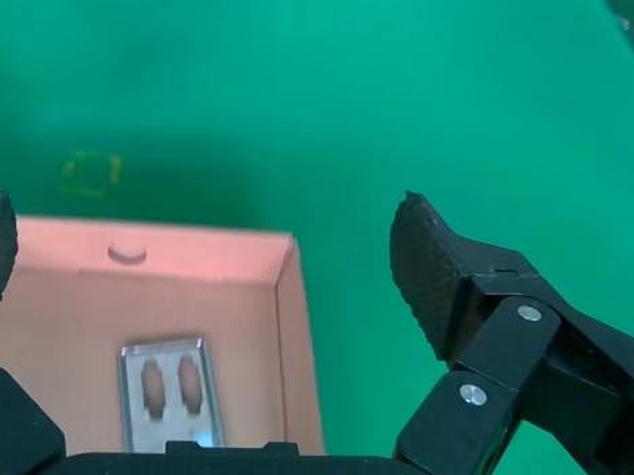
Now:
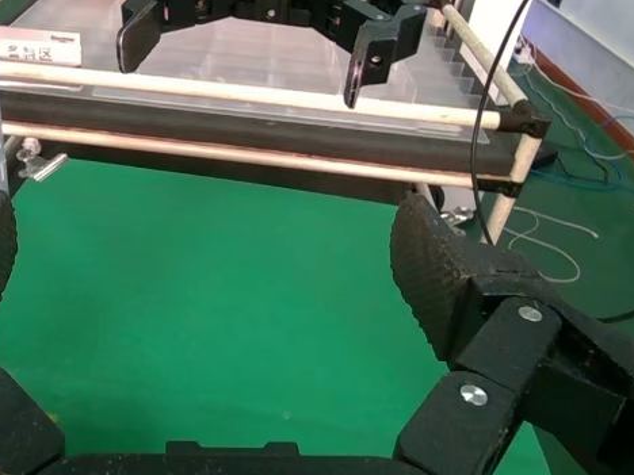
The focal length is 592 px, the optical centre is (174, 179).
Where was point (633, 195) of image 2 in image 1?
out of view
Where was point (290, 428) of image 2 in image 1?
[419, 163]
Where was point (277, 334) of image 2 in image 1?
[384, 64]
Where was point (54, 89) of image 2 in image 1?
out of view
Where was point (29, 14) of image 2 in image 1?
out of view
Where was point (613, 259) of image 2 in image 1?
out of view
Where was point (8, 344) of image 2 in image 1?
[48, 77]
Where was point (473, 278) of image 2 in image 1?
on the gripper
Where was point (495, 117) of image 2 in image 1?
out of view
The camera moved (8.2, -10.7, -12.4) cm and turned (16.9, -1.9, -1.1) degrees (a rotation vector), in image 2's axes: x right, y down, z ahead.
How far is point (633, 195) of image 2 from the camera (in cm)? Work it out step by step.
Same point in image 1: out of view, so can't triangulate
Estimated depth: about 234.6 cm
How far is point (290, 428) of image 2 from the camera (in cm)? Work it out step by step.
Same point in image 1: (419, 163)
Lens distortion: small
Corrected for the turn = (419, 163) rotated by (-16.9, 1.9, 1.1) degrees = (451, 348)
Disparity in x = 451 - 290 = 161 px
Pixels from centre = 451 - 174 = 277 px
Depth = (focal length * move right - pixels from centre * move ahead) / disparity = (592 * 8.2 - 277 * (-12.4)) / 161 = (4854.4 - (-3434.8)) / 161 = 8289.2 / 161 = 51.5 cm
